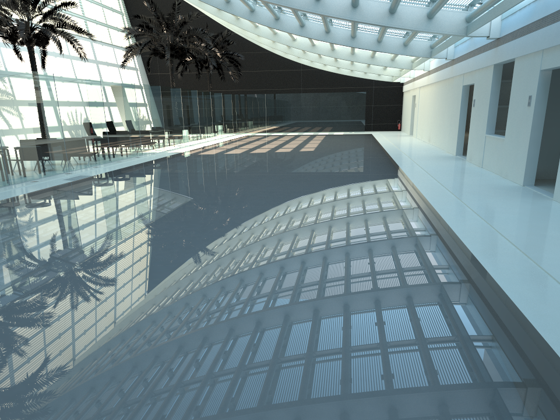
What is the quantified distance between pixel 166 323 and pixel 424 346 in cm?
210

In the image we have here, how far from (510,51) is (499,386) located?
1146 centimetres

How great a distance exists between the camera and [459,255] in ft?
19.9

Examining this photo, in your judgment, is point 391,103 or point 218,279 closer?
point 218,279

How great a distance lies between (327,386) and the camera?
3.10 metres

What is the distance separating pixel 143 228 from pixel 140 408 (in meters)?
5.19

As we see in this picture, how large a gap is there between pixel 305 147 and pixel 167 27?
965cm

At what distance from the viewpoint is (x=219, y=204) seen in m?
9.86

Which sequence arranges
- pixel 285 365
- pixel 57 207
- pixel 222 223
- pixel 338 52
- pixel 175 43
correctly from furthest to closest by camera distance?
pixel 175 43 > pixel 338 52 > pixel 57 207 > pixel 222 223 > pixel 285 365

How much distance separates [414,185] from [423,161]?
5.10 meters

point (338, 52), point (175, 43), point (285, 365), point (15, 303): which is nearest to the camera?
point (285, 365)

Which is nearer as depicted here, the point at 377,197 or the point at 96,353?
the point at 96,353

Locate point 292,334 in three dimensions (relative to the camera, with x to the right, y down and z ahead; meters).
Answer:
(0.10, 0.97, 3.91)

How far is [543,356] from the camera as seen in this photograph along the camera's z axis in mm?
3446

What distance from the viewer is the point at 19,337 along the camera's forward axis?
3.96 metres

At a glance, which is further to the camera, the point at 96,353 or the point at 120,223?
the point at 120,223

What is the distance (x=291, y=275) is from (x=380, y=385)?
7.91 feet

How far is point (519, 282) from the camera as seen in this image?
5009 millimetres

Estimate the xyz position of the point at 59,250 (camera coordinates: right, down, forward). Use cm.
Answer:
(-287, 53, 667)

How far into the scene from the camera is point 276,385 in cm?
313

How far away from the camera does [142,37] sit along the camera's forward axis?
3978cm

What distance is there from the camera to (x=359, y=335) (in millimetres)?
3867

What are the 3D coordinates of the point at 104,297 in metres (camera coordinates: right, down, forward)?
(-1.69, 0.84, 4.83)
